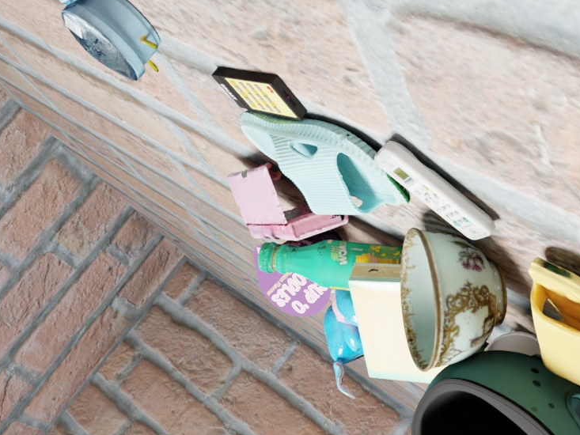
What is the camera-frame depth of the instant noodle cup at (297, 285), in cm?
113.7
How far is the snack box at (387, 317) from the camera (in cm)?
96.8
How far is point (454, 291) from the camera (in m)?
0.760
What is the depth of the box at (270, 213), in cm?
107.4
